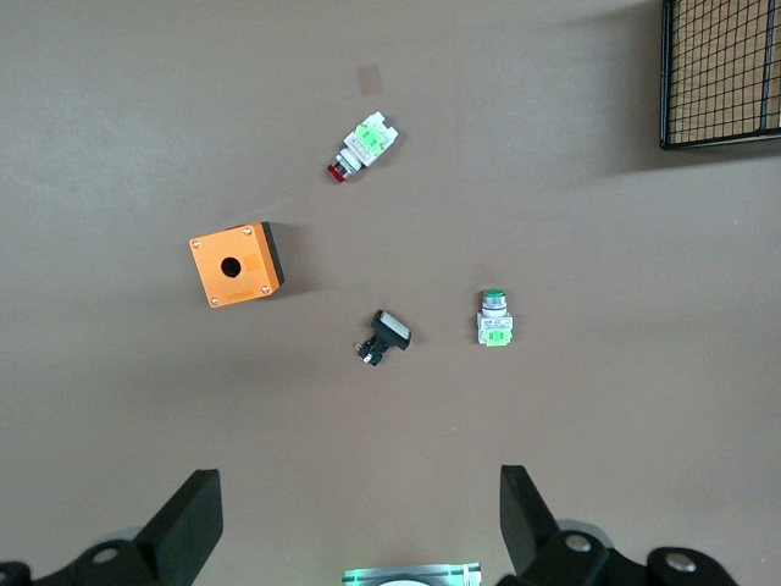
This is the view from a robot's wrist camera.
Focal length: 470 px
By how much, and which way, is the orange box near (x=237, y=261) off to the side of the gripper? left by 16.2 cm
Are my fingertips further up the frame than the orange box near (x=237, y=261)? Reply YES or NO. NO
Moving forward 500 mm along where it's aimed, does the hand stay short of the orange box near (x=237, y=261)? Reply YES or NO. NO
